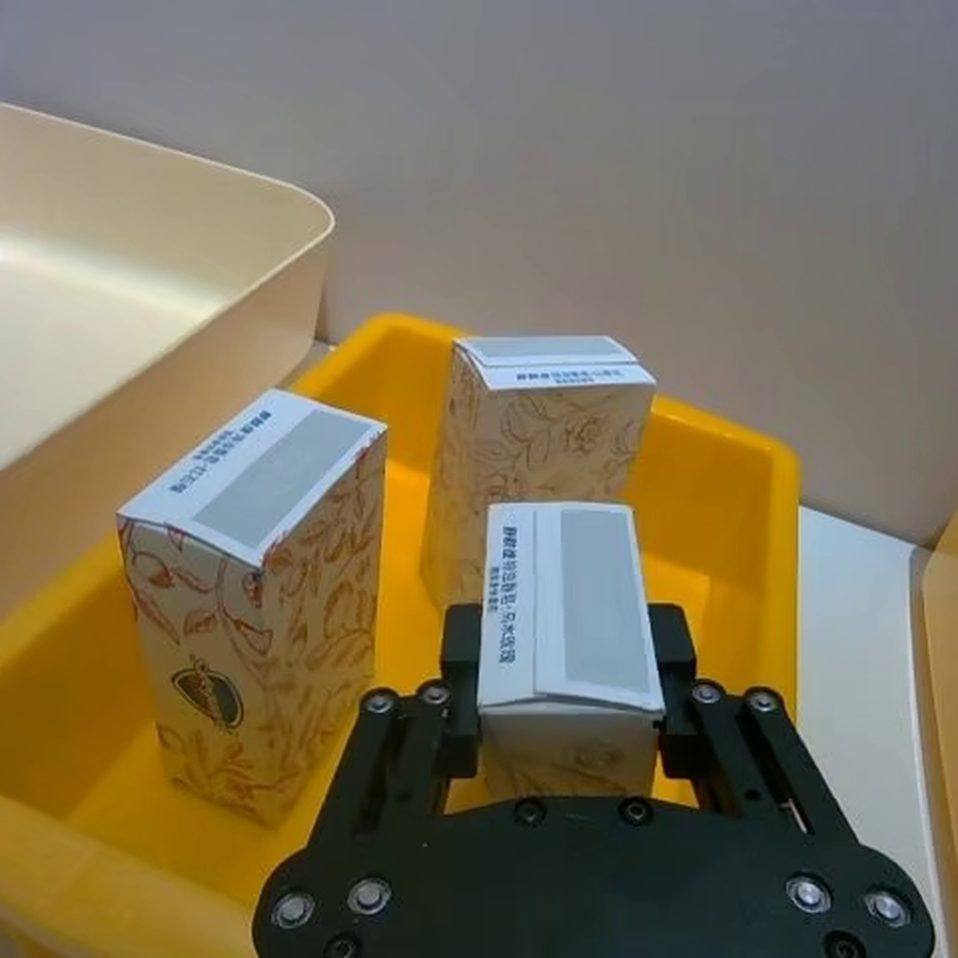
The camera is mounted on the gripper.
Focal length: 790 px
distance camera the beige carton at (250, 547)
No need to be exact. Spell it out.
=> sixteen centimetres
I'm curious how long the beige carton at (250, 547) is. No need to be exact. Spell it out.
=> eleven centimetres
